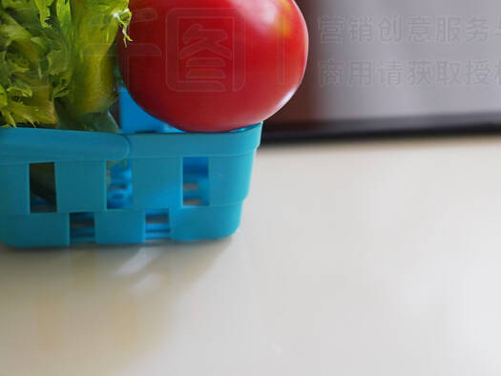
**Which is at a greater distance from the camera, the black tablet or the blue plastic basket?**
black tablet

